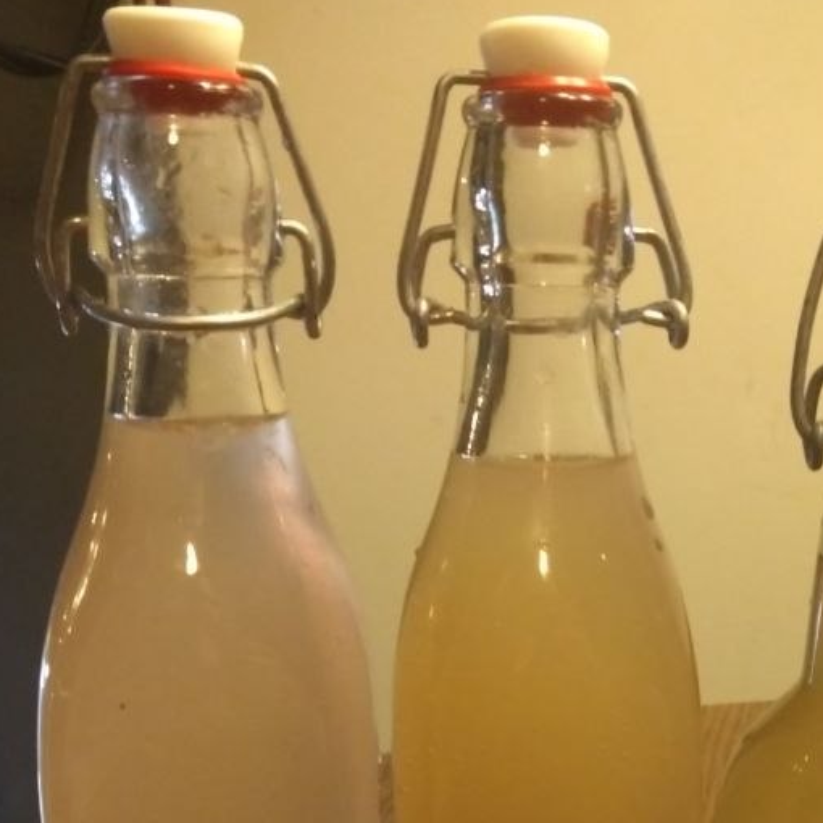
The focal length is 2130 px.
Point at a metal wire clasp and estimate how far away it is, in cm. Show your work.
Pixel: (73, 226)
Opposite edges: (39, 199), (336, 263)
Size in pixels = √((336 - 39)² + (263 - 199)²) = 304 px
Real size ≈ 6.3 cm
Distance = focal length · real size / size in pixels = 2130 · 6.3 / 304 = 44.1 cm
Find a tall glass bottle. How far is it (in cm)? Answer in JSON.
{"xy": [204, 752], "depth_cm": 43.1}
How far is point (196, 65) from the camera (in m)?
0.412
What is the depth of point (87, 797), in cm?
43.3
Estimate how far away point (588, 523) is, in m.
0.442
